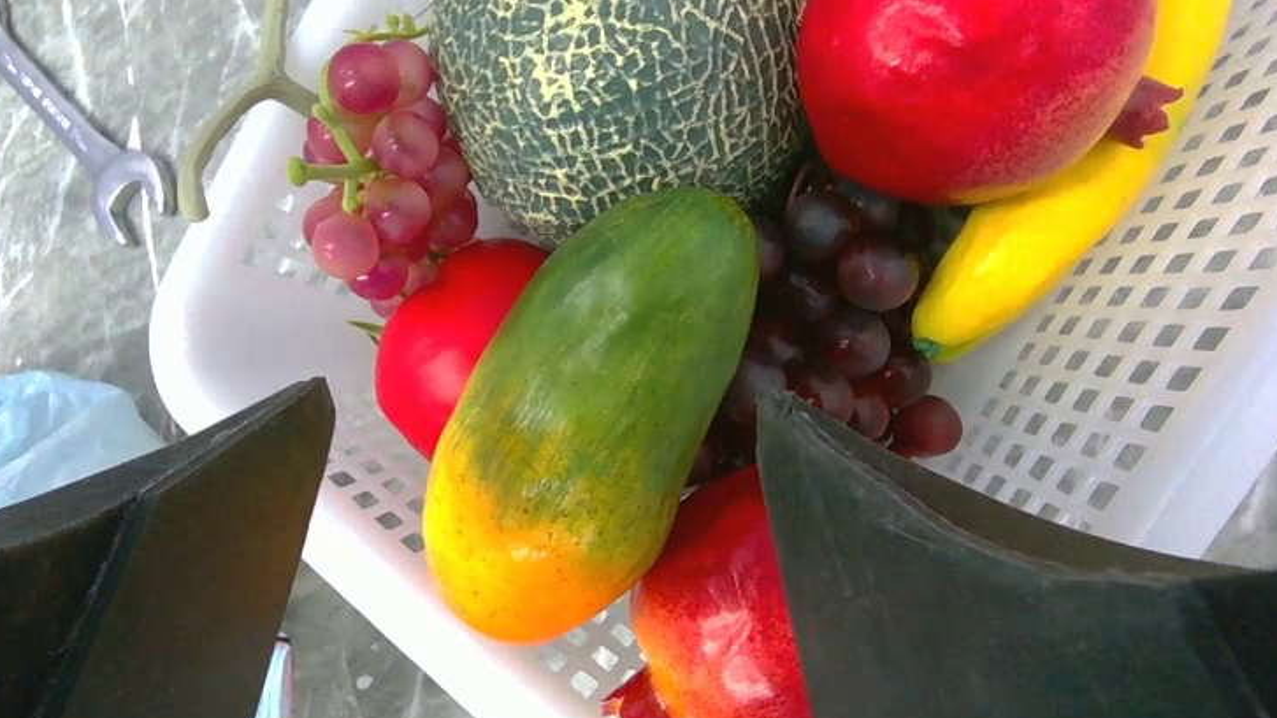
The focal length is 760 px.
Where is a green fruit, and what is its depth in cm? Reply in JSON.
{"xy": [587, 406], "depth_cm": 16.0}
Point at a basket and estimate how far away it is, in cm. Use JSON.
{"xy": [1125, 401], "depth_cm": 18.2}
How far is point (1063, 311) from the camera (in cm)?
23.2
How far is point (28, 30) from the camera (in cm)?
43.8
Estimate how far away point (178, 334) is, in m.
0.243
